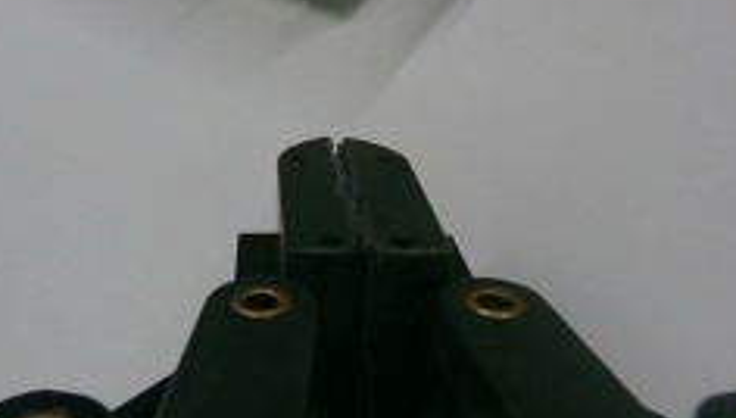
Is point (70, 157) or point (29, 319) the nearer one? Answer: point (29, 319)
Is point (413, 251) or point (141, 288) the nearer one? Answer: point (413, 251)
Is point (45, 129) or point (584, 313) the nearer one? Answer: point (584, 313)
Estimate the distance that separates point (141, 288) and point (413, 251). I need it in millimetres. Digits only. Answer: 79
